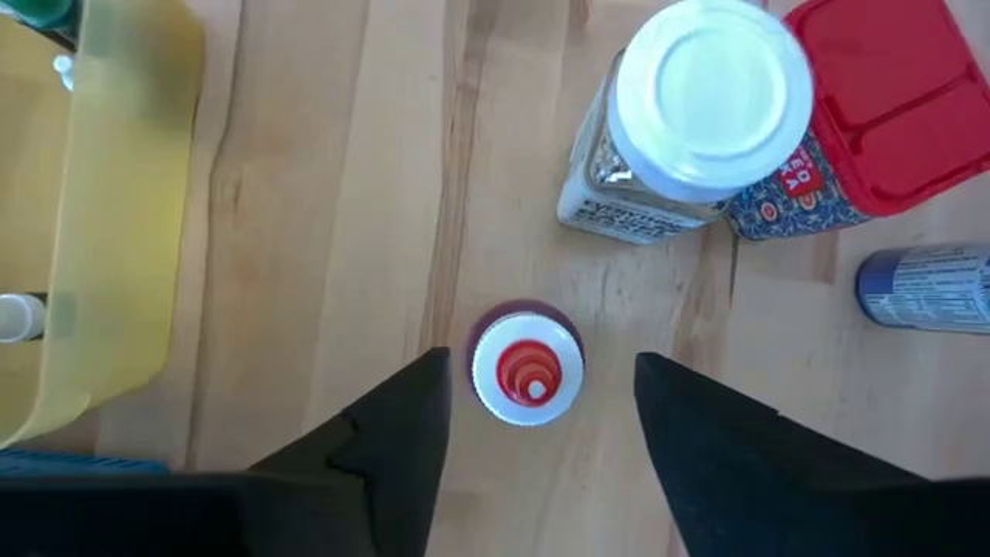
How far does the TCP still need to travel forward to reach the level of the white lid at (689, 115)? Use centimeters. ~2.0 centimeters
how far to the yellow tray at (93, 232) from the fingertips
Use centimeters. ~15.9 centimeters
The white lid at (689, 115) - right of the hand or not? yep
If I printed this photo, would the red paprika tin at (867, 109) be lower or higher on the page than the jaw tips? higher
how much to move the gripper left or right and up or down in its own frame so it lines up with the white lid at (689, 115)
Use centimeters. 3.2 centimeters to the right, 5.3 centimeters up
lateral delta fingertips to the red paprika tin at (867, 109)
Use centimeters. 9.2 centimeters to the right
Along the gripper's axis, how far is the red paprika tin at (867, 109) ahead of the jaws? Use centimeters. ~5.0 centimeters
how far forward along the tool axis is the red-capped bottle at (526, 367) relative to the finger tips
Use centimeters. ~0.6 centimeters
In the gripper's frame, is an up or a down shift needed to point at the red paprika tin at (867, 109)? up
